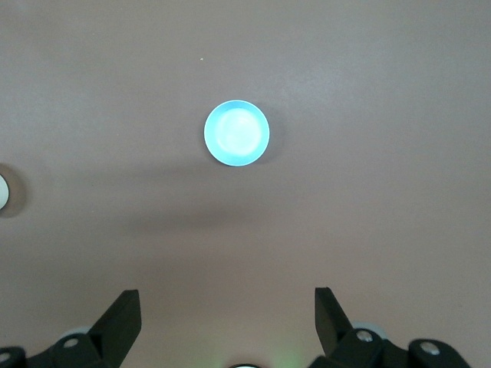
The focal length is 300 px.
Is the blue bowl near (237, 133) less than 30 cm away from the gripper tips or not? No.
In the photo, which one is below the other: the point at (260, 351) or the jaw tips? The point at (260, 351).
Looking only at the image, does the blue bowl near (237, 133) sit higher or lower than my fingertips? Higher.
